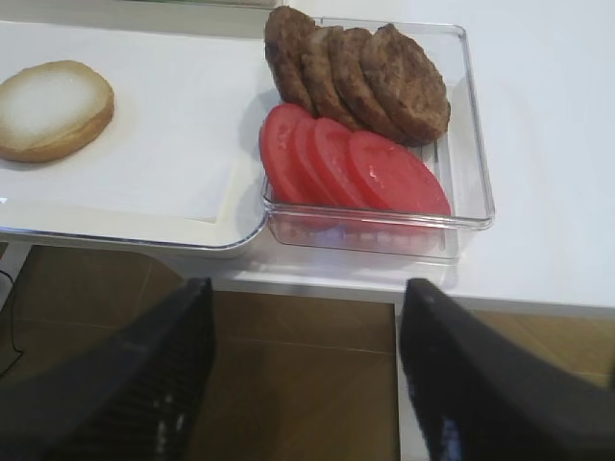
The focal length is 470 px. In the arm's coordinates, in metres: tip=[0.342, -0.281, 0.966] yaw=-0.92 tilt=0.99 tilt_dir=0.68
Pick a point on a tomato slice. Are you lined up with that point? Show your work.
Tomato slice: pixel (391, 177)
Spot straight below the gripper: (318, 429)
Error right in the picture ≈ 0.049 m
Error up in the picture ≈ 0.141 m
Picture right, in the arm's axes = (cos(yaw), sin(yaw)) = (cos(-0.92), sin(-0.92)) = (0.606, -0.796)
Picture up, in the arm's axes = (-sin(yaw), cos(yaw)) = (0.796, 0.606)
Move = error right × picture right + error up × picture up = 0.049 × (0.606, -0.796) + 0.141 × (0.796, 0.606) = (0.142, 0.046) m
Goal = tip + move = (0.342, -0.281) + (0.142, 0.046) = (0.484, -0.235) m
Length of the move = √(0.142² + 0.046²) = 0.149 m
Lined up (within 0.02 m)? 0.149 ≥ 0.02, so no
